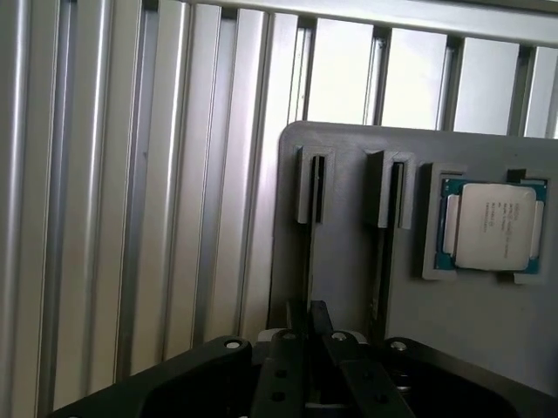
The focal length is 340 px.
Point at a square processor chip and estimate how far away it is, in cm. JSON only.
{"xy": [491, 221], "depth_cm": 16.7}
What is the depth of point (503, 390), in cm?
7.8
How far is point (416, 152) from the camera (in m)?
0.178
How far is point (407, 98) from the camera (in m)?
0.183
